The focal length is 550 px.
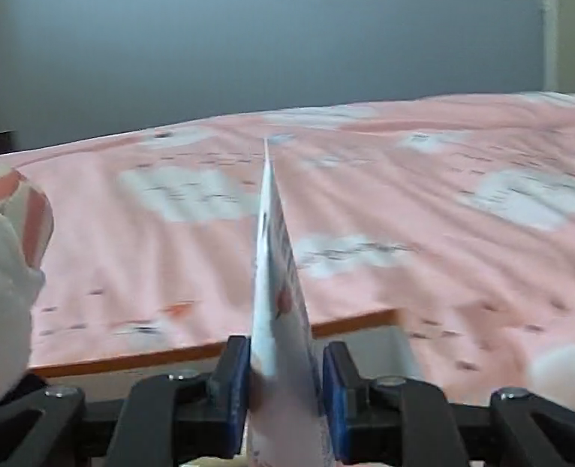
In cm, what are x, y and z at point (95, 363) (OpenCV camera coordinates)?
(-14.1, 9.6, 39.0)

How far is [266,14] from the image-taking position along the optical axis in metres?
2.057

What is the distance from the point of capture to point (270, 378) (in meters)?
0.123

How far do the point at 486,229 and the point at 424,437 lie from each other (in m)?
0.696

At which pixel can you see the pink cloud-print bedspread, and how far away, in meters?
[525,225], 0.723 meters

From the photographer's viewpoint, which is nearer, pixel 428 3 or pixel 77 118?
pixel 428 3

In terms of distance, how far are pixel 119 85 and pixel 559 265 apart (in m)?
1.953

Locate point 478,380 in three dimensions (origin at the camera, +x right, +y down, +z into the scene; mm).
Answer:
(154, 119, 427)

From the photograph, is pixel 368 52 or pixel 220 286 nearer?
pixel 220 286

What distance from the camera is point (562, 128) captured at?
109.6cm

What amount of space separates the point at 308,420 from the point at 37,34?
93.01 inches

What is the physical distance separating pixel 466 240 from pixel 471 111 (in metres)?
0.625

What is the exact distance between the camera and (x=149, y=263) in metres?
0.718

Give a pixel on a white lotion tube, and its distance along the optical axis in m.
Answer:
[288, 338], 0.124 m

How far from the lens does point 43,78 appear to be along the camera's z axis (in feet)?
7.048

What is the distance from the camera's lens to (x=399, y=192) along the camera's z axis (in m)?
0.881

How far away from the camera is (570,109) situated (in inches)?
44.95

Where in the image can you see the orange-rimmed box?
(167,367)

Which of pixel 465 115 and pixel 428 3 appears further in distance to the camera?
pixel 428 3

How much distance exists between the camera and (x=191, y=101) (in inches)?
86.50
